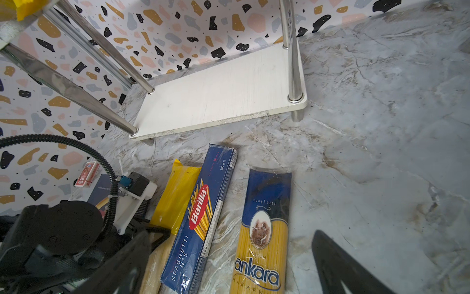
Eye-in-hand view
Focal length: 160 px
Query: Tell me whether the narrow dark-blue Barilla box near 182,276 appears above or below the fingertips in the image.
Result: The narrow dark-blue Barilla box near 182,276 appears below the fingertips in the image.
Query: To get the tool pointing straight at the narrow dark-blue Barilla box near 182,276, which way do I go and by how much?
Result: Jog 3.4 inches to the left and 8.9 inches down.
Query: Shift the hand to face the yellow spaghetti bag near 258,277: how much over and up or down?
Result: That's 1.6 inches to the right and 7.5 inches down.
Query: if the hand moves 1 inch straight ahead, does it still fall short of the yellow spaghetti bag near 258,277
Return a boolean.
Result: true
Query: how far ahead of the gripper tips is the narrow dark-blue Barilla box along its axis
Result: About 3.8 inches, forward only.
